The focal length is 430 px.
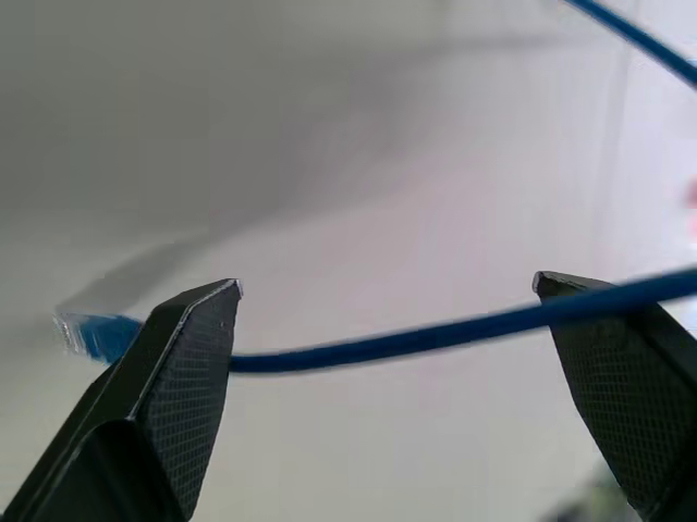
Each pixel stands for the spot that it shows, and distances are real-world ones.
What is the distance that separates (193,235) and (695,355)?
10.7cm

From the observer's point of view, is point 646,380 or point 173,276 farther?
point 173,276

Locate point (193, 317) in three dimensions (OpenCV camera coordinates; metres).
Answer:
(-0.026, 0.010, 0.073)

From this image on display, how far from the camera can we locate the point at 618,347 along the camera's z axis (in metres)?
0.070

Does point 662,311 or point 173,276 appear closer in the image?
point 662,311

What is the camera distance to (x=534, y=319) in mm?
77

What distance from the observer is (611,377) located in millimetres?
73

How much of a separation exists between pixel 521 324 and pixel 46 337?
0.108 meters

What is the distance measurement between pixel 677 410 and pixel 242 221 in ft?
0.333

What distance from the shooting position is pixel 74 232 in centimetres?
10.0

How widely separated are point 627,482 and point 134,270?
0.372ft

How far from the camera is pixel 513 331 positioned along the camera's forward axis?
0.252 ft

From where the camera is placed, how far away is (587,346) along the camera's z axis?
3.13 inches

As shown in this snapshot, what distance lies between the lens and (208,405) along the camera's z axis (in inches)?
3.09

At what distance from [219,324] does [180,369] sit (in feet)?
0.065

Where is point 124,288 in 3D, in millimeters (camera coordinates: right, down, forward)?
(-56, 7, 110)

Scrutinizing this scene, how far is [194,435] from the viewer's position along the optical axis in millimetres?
72

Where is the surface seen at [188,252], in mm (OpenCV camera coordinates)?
(-42, -2, 116)

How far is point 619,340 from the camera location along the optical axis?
0.229 ft
